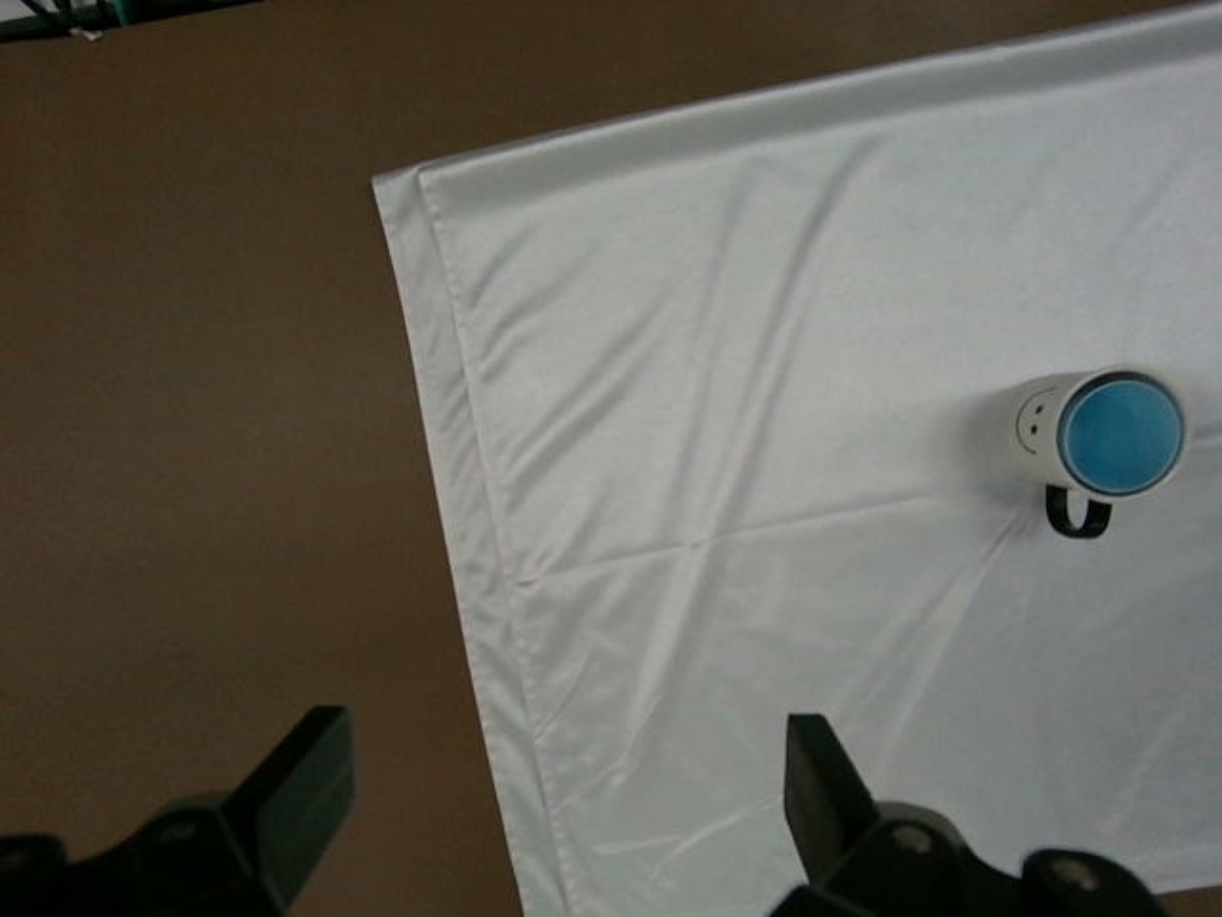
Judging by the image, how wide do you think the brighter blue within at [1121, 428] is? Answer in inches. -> I'd estimate 3.1 in.
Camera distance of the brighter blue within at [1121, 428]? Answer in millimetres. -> Roughly 500 mm.
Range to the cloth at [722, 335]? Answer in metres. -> 0.596 m or so.
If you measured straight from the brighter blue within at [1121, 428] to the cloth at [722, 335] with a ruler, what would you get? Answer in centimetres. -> They're about 28.8 cm apart.
